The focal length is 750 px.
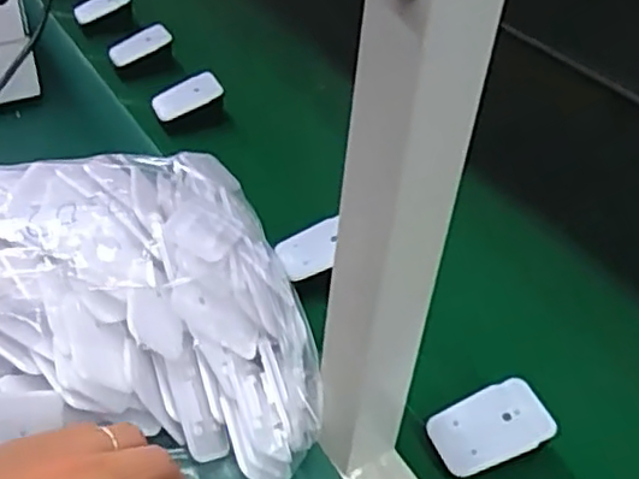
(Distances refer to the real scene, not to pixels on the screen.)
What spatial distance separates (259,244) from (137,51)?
0.396 meters

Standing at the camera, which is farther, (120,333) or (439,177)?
(120,333)

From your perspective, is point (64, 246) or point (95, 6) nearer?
point (64, 246)

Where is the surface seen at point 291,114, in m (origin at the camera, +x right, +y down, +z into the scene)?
(-0.065, -0.279, 1.671)

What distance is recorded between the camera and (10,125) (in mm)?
743

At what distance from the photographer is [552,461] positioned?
501 mm

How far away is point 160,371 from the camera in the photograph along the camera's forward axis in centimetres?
44.1

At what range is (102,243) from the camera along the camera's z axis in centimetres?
45.1

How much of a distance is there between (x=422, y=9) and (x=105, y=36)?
72.9 centimetres

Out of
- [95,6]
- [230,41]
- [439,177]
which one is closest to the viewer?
[439,177]

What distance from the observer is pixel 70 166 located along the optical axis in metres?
0.517

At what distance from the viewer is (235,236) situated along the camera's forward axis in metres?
0.492

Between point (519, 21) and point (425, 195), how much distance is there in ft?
3.521

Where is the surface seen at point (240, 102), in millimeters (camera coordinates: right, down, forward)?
(-182, -309, 1676)

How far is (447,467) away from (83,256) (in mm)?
251

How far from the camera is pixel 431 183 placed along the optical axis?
13.28 inches

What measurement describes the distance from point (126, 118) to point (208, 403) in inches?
16.73

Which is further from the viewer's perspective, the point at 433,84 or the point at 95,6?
the point at 95,6

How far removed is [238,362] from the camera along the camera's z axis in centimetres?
46.6

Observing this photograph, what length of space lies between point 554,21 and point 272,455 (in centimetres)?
106.2

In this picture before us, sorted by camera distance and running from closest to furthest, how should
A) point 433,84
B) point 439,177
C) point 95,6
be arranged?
point 433,84
point 439,177
point 95,6

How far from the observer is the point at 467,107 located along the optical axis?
31.3cm

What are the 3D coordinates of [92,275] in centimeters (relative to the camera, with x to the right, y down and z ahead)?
(-13.5, 2.1, 43.4)
